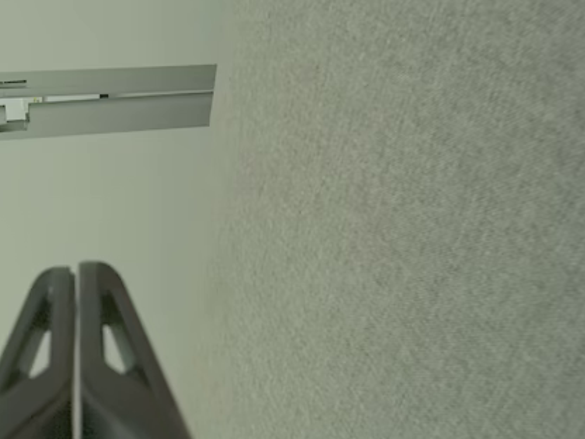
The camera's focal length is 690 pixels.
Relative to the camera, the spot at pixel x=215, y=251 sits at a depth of 41.1cm.
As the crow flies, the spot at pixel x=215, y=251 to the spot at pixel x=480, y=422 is 22.7cm.
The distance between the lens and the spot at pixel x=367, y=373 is 25.5cm.
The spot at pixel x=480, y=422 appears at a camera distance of 20.6cm.
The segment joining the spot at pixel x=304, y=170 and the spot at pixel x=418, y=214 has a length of 7.5cm.
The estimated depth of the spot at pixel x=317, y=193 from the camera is 28.3cm.
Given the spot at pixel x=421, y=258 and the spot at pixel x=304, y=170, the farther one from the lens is the spot at pixel x=304, y=170.
